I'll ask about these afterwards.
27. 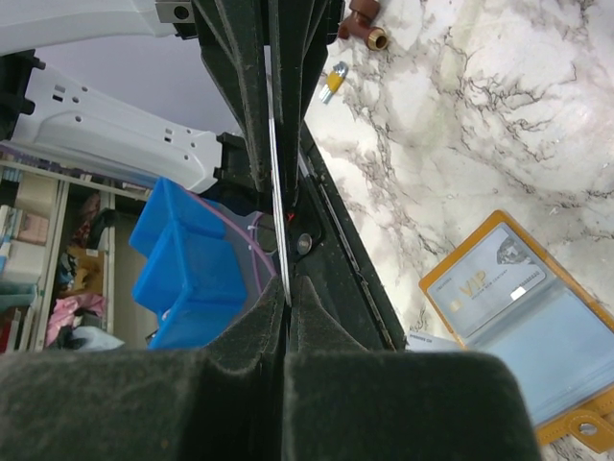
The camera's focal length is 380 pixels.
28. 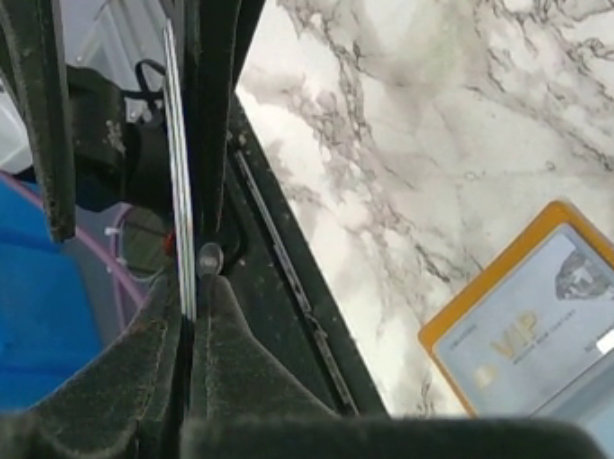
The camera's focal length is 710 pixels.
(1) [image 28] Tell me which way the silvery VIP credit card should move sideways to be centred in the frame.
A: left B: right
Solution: A
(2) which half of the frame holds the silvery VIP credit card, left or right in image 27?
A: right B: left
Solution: A
